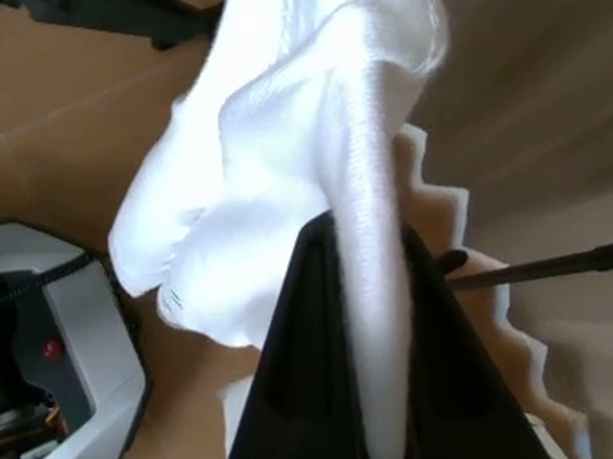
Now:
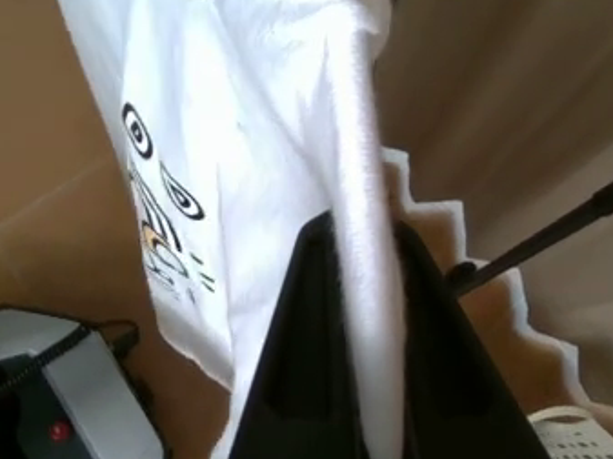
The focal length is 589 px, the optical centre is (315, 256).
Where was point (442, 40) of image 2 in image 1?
[486, 39]
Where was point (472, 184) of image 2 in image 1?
[482, 177]
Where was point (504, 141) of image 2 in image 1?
[523, 147]
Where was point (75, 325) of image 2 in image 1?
[80, 251]
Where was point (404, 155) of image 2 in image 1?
[423, 134]
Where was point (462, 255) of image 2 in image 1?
[458, 243]
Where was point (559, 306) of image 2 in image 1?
[541, 313]
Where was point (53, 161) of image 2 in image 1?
[76, 73]
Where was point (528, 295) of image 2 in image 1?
[513, 293]
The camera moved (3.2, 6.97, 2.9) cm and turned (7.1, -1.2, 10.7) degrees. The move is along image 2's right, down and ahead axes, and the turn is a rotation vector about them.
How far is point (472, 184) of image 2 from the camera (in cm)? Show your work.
Same point in image 1: (482, 177)
Lens distortion: small
Corrected for the turn = (482, 177) rotated by (-7.1, 1.2, -10.7) degrees = (483, 219)
Disparity in y = 219 − 184 = 35 px
Pixels from centre = 219 − 256 = -37 px
Depth = (focal length × move down − pixels from centre × move ahead) ÷ disparity = (589 × 6.97 − (-37) × 2.9) ÷ 35 = (4105.33 − (-107.3)) ÷ 35 = 4212.63 ÷ 35 = 120.4 cm
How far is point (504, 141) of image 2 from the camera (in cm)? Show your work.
Same point in image 1: (523, 147)
Lens distortion: small
Corrected for the turn = (523, 147) rotated by (-7.1, 1.2, -10.7) degrees = (516, 183)
Disparity in y = 183 − 141 = 42 px
Pixels from centre = 183 − 256 = -73 px
Depth = (focal length × move down − pixels from centre × move ahead) ÷ disparity = (589 × 6.97 − (-73) × 2.9) ÷ 42 = (4105.33 − (-211.7)) ÷ 42 = 4317.03 ÷ 42 = 102.8 cm
